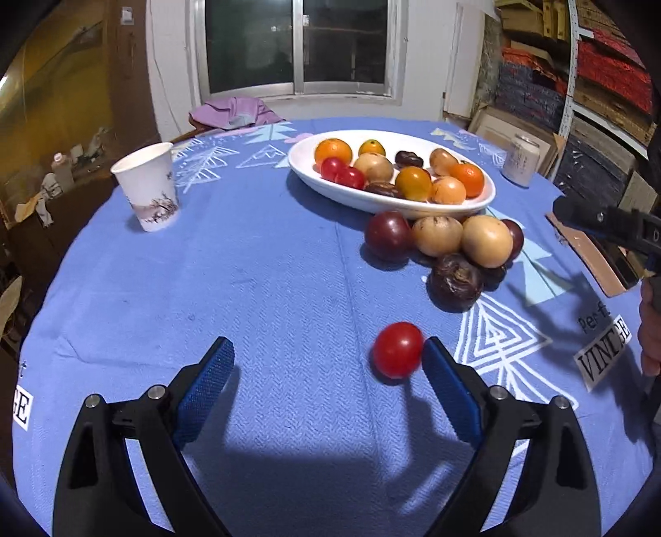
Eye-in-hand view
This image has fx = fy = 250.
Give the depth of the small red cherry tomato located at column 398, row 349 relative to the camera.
4.5 inches

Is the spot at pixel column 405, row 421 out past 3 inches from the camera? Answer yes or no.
yes

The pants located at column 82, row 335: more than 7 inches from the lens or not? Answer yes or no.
not in this picture

